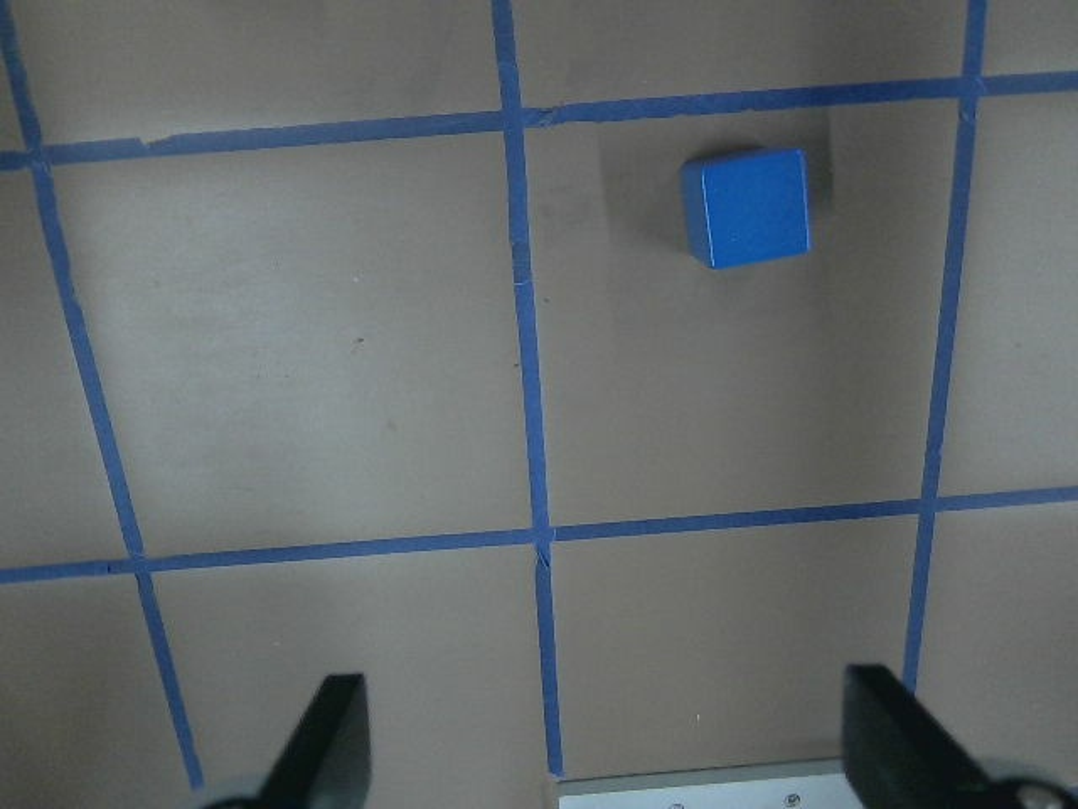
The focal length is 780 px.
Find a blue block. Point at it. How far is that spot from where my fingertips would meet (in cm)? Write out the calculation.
Where the fingertips would meet: pixel (600, 688), depth ≈ 16.0 cm
Blue block: pixel (747, 198), depth ≈ 36.7 cm
Forward = object depth − fingertip depth = 36.7 − 16.0 = 20.7 cm
Right of the fingertips ≈ 8.4 cm
Down from the fingertips ≈ -15.6 cm
Total distance = √(forward² + right² + down²) = √(20.7² + 8.4² + (-15.6)²) = 27.2 cm
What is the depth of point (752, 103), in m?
0.400
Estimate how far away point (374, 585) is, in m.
0.482
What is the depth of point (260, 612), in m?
0.484
